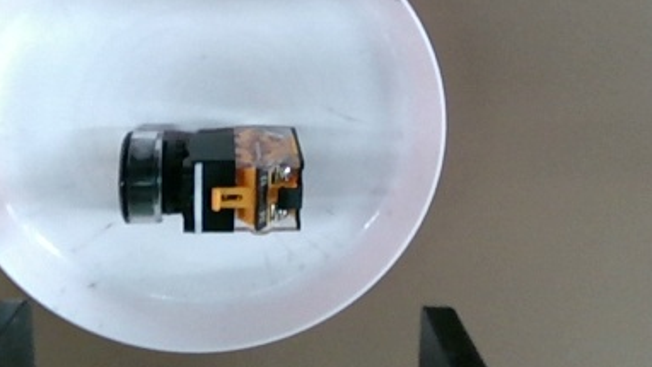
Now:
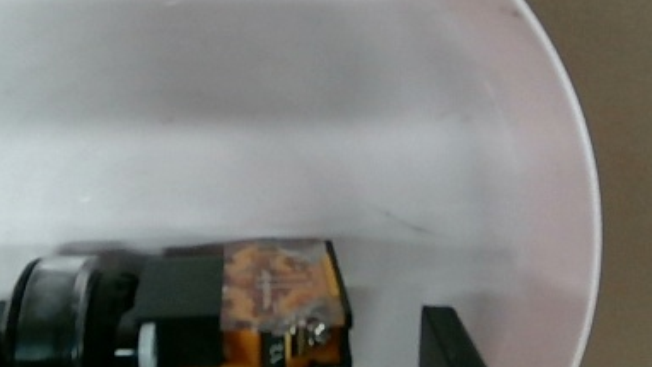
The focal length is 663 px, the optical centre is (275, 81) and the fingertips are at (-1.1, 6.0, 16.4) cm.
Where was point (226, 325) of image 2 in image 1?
[238, 165]
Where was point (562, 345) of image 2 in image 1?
[426, 181]
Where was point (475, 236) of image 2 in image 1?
[381, 124]
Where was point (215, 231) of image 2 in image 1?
[228, 120]
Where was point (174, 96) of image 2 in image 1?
[206, 43]
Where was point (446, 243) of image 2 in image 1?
[364, 127]
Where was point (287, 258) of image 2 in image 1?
[269, 136]
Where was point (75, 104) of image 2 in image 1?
[150, 48]
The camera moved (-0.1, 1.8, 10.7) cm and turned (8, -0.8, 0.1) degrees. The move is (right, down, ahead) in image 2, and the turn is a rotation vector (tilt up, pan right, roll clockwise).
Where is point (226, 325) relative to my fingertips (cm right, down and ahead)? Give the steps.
Match in image 1: (238, 165)
Lens distortion: small
Corrected for the turn = (238, 165) rotated by (-8, 0.8, -0.1) degrees = (247, 261)
Disparity in y = 261 - 325 = -64 px
Pixels from centre = 261 - 81 = 180 px
Depth = (focal length * move down - pixels from centre * move ahead) / disparity = (663 * 1.8 - 180 * 10.7) / (-64) = (1193.4 - 1926) / (-64) = -732.6 / (-64) = 11.4 cm
Right of the camera = (x - centre x) * depth / focal length = (226 - 275) * 11.4 / 663 = -0.8 cm
Down from the camera = (y - centre y) * depth / focal length = (325 - 81) * 11.4 / 663 = 4.2 cm
From the fingertips = (right, down, depth) - fingertips = (-0.8, 4.2, 11.4) - (-1.1, 6.0, 16.4) = (0.3, -1.8, -5.0) cm
Between the fingers? no
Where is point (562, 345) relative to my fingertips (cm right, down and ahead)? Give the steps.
Match in image 1: (426, 181)
Lens distortion: small
Corrected for the turn = (426, 181) rotated by (-8, 0.8, -0.1) degrees = (441, 279)
Disparity in x = 441 - 562 = -121 px
Pixels from centre = 441 - 275 = 166 px
Depth = (focal length * move right - pixels from centre * move ahead) / disparity = (663 * (-0.1) - 166 * 10.7) / (-121) = (-66.3 - 1776.2) / (-121) = -1842.5 / (-121) = 15.2 cm
Right of the camera = (x - centre x) * depth / focal length = (562 - 275) * 15.2 / 663 = 6.6 cm
Down from the camera = (y - centre y) * depth / focal length = (345 - 81) * 15.2 / 663 = 6.1 cm
From the fingertips = (right, down, depth) - fingertips = (6.6, 6.1, 15.2) - (-1.1, 6.0, 16.4) = (7.7, 0.1, -1.2) cm
Between the fingers? no
